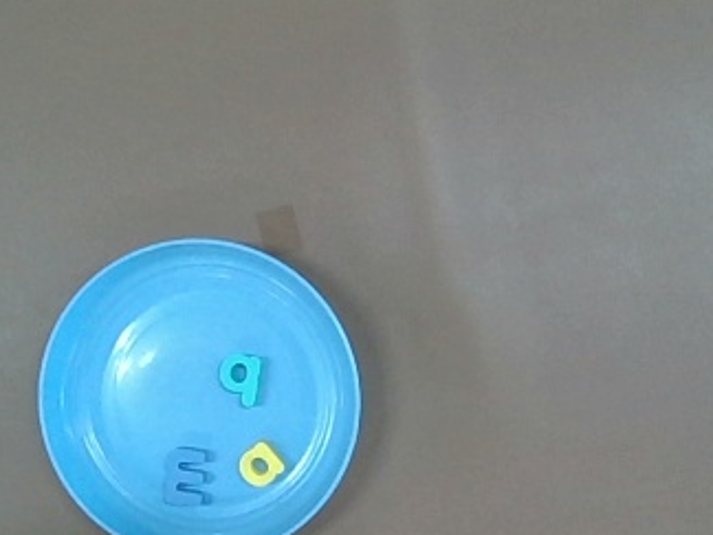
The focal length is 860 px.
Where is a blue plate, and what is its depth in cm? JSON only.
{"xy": [201, 379], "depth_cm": 54.0}
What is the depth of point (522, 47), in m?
0.53
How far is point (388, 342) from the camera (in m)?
0.54
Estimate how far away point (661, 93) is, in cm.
53.1
